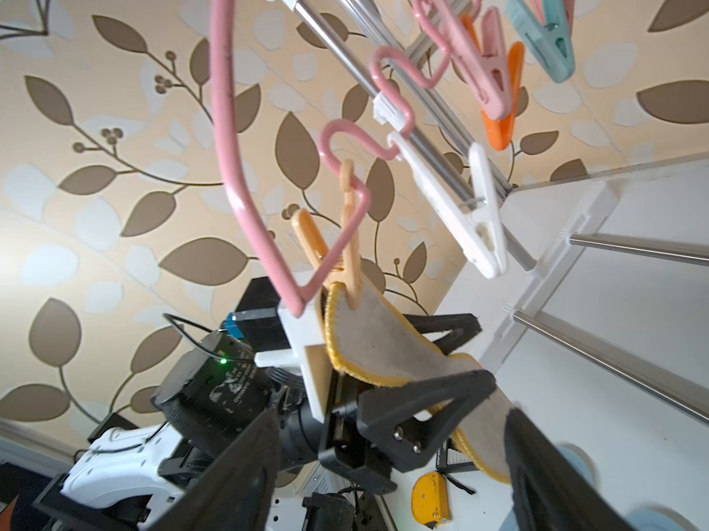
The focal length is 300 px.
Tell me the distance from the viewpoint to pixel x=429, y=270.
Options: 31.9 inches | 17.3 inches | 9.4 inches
31.9 inches

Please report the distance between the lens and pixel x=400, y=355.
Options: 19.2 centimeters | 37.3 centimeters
19.2 centimeters

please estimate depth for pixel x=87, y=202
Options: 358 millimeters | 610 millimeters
610 millimeters

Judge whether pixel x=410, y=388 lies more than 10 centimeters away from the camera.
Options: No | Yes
Yes

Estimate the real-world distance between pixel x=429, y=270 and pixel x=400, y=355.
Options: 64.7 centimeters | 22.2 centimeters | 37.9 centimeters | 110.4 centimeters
64.7 centimeters

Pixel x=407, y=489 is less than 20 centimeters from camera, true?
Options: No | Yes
No

